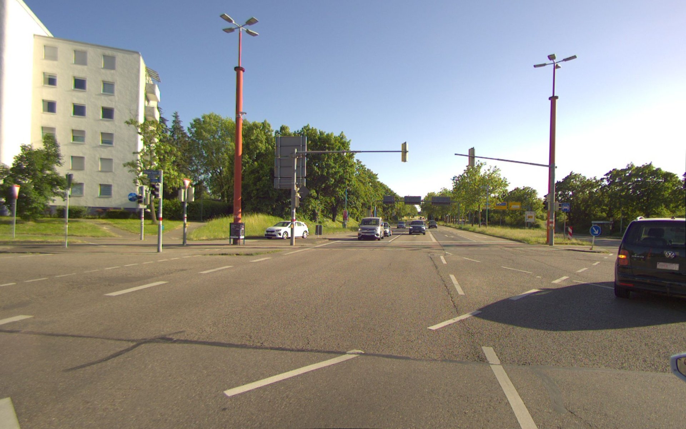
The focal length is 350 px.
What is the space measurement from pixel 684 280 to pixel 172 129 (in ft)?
234

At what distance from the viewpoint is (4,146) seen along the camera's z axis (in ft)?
108

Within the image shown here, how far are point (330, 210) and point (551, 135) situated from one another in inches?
1520

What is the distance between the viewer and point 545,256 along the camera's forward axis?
557 inches

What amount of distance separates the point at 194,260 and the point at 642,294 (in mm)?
11718

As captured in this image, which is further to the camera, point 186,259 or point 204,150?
point 204,150

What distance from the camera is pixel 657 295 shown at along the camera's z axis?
22.9 feet

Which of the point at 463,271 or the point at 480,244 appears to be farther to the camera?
the point at 480,244

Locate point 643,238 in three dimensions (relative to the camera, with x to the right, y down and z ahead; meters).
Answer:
(6.38, 0.43, 7.53)

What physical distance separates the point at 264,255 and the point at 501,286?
28.3ft

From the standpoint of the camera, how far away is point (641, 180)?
5342 centimetres

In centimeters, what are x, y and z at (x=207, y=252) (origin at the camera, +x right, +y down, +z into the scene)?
(-561, 138, 1434)

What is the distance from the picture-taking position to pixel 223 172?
7203 centimetres

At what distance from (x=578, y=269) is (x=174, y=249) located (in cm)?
1504

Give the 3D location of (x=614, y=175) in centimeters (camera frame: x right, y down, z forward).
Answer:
(4381, -649, 5730)

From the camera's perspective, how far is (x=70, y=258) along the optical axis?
11117 mm

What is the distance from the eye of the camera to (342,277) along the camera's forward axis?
8.74 m

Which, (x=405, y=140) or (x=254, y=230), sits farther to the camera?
(x=254, y=230)

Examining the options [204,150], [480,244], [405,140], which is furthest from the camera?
[204,150]

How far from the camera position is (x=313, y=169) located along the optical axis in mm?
41615

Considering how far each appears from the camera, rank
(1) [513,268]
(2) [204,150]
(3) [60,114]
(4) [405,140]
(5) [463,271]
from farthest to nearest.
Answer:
(2) [204,150]
(3) [60,114]
(4) [405,140]
(1) [513,268]
(5) [463,271]

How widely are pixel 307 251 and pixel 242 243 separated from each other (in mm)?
5196

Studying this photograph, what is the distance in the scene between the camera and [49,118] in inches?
1471
